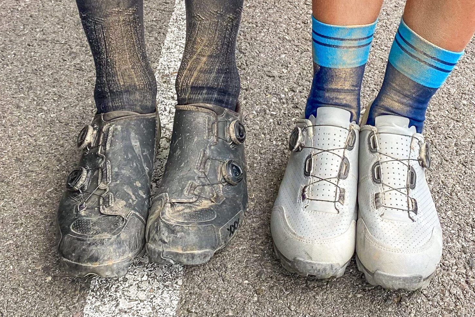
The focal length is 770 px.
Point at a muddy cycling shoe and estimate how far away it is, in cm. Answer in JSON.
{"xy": [108, 194], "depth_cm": 81.0}
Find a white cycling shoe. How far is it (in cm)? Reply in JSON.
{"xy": [396, 207], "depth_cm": 81.8}
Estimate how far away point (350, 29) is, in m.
0.845
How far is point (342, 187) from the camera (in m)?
0.829
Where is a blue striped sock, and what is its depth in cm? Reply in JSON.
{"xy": [412, 77], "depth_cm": 84.9}
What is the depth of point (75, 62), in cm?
110.5
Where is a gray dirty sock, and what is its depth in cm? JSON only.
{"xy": [114, 19], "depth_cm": 81.8}
